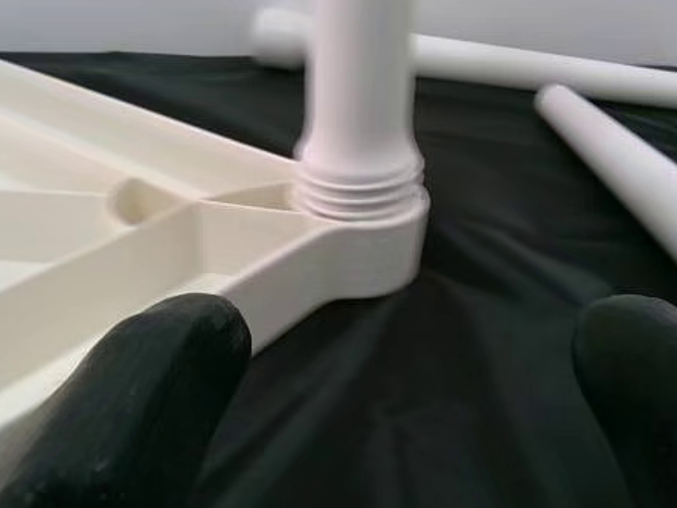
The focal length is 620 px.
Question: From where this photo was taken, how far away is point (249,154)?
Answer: Around 29.0cm.

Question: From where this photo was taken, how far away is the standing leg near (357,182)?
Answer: Around 24.4cm.

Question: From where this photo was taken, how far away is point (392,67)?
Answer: Around 23.4cm.

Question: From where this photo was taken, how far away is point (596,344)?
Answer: Around 8.9cm.

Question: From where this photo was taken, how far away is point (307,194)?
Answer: Around 25.2cm.

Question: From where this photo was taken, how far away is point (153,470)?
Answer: Around 6.8cm.

